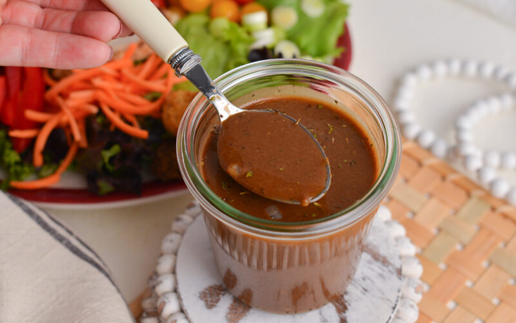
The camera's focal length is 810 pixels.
<question>Not the pixel distance, the real one: how far is the red plate at (148, 187) from the jar rim at (304, 225)? Roughly is fine.</question>
<answer>~7 inches</answer>
<question>Please identify which of the jar rim and the red plate is nearest the camera.</question>
<answer>the jar rim</answer>
<question>What would you say the width of the glass jar at (289, 245) is? Roughly is fine.</question>
<answer>~3 inches</answer>
<question>Width across the jar rim, please. Roughly is fine.</question>
<answer>~4 inches</answer>
<question>What's the camera depth reading for the glass jar at (289, 245)? Roughly is fine.</question>
<answer>~13 inches</answer>
